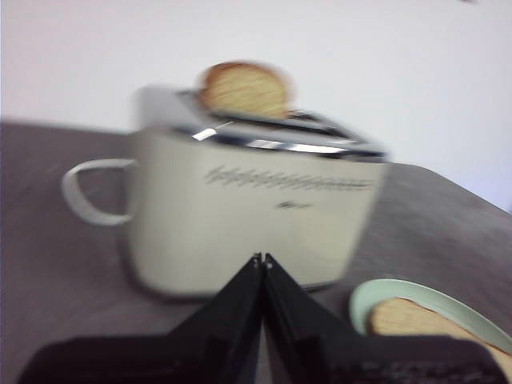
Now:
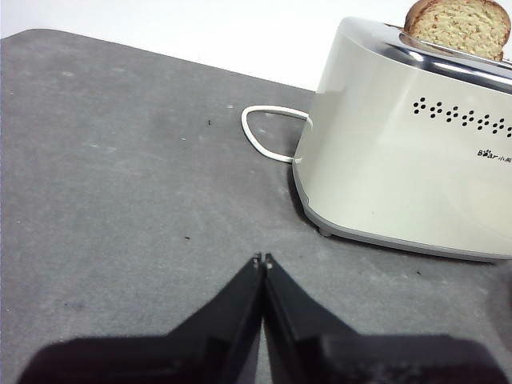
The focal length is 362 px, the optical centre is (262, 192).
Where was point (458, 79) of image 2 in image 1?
[237, 150]
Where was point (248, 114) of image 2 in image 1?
[74, 175]
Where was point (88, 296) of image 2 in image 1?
out of view
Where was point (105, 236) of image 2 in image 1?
out of view
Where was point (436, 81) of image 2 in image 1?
[220, 154]
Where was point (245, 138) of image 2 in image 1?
[70, 207]
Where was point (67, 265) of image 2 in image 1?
out of view
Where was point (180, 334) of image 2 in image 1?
on the gripper
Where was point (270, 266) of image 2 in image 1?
on the gripper
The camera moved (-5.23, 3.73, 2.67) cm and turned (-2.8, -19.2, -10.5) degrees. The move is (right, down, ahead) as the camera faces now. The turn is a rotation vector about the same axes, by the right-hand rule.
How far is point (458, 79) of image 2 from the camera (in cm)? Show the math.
Match in image 1: (237, 150)
Lens distortion: small
Corrected for the turn = (237, 150) rotated by (2.8, 19.2, 10.5) degrees = (371, 137)
Shift in x = 371 - 458 = -87 px
Pixels from centre = 371 - 262 = 109 px
Depth = (focal length * move right - pixels from centre * move ahead) / shift = (362 * (-5.23) - 109 * 2.67) / (-87) = (-1893.26 - 291.03) / (-87) = -2184.29 / (-87) = 25.1 cm
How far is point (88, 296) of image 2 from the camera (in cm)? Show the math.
Match in image 1: out of view, so can't triangulate
Depth by eye ≈ 24.0 cm
